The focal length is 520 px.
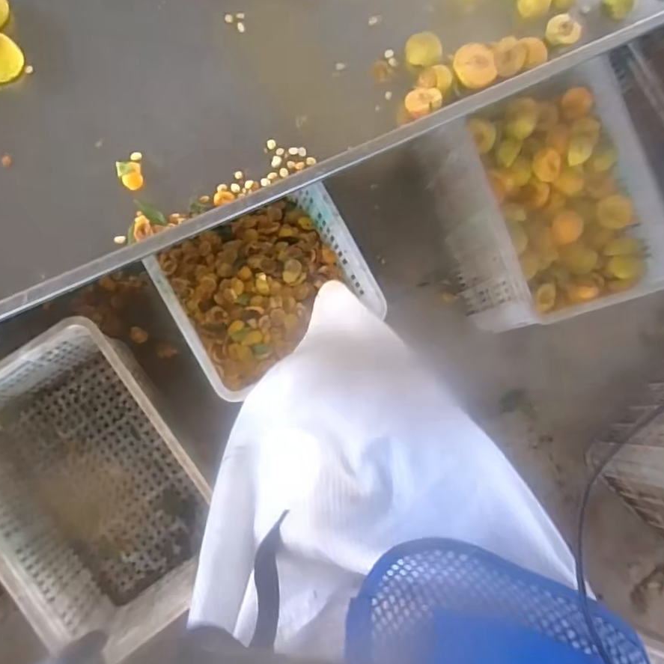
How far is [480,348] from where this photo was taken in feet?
4.11

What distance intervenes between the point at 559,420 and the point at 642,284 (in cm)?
48.9

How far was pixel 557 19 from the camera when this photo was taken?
98.8 cm

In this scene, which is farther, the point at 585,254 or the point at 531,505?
the point at 585,254

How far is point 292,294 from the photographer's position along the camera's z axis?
3.299 feet

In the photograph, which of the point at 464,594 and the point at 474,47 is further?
the point at 474,47

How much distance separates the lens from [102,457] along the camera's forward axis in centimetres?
108.2

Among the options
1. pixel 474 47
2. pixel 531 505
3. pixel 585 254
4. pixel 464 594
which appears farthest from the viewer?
pixel 585 254

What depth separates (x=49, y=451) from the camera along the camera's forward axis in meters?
1.07

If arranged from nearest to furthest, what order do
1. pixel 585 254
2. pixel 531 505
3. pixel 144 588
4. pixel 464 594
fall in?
pixel 464 594, pixel 531 505, pixel 144 588, pixel 585 254

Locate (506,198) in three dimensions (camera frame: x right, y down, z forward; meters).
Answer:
(0.350, -0.271, 1.110)

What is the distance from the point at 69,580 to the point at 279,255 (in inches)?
29.76

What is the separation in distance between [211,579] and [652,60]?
1686 millimetres

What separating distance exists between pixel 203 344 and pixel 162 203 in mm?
281

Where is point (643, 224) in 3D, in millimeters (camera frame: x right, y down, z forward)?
(642, -220, 1159)

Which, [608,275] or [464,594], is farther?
[608,275]

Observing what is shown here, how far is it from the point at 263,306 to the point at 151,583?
2.139ft

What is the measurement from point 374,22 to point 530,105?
0.38 metres

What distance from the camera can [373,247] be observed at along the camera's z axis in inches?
51.07

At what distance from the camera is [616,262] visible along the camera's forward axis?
1.21 metres

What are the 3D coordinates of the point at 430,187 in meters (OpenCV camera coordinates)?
(0.218, -0.328, 1.226)

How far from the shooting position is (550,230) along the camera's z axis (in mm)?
1174

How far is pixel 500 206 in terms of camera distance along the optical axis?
1.11 meters
